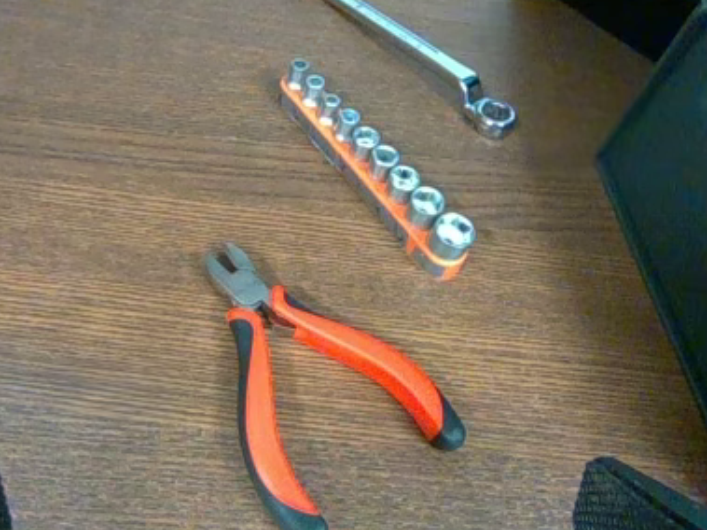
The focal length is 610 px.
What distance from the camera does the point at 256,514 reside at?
18.4 centimetres

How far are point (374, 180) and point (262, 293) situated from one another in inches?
2.82

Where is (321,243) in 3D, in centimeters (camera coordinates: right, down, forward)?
(-1.3, -0.9, 24.6)

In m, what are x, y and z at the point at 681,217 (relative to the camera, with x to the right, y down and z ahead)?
(0.127, -0.018, 0.248)

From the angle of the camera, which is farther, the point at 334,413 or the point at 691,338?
the point at 691,338

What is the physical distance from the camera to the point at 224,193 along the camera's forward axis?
0.824ft

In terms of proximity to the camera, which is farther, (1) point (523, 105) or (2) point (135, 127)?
(1) point (523, 105)

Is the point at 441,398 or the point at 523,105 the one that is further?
the point at 523,105

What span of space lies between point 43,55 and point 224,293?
0.159m

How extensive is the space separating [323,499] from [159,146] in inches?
6.39

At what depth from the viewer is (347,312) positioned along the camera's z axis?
0.756ft

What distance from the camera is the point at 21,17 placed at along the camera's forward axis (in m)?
0.289

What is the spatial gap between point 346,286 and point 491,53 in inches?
7.03

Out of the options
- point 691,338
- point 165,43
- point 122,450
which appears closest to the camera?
point 122,450

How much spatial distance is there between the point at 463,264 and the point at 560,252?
4.5 cm

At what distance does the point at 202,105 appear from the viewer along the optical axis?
0.911 ft

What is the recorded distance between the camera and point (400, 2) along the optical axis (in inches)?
13.86

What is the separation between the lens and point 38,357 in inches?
7.74

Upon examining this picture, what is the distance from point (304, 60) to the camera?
279mm

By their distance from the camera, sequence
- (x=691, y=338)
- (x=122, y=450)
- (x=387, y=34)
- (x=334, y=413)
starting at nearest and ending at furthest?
(x=122, y=450) → (x=334, y=413) → (x=691, y=338) → (x=387, y=34)

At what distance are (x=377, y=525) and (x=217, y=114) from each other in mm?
188

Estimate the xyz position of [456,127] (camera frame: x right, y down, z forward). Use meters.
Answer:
(0.049, -0.066, 0.300)

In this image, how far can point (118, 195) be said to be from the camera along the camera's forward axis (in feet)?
0.790
